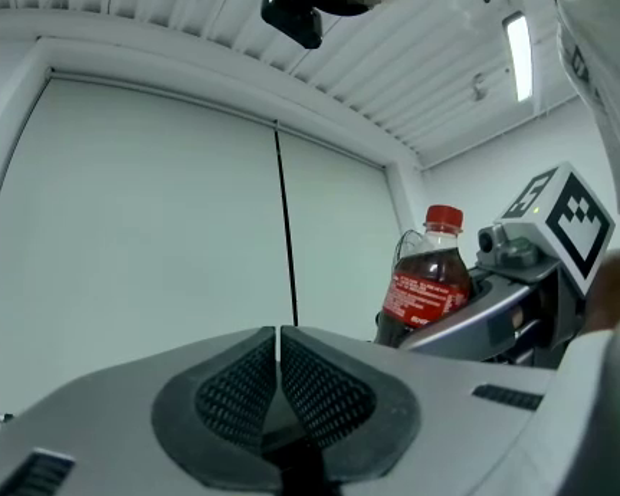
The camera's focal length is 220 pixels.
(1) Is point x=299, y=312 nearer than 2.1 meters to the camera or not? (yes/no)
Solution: Yes
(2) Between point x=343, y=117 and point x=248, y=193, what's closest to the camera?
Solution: Point x=248, y=193
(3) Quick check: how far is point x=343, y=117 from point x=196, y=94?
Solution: 1.28 meters
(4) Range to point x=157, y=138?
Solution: 0.94 meters
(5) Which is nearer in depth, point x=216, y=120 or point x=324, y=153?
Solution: Point x=216, y=120
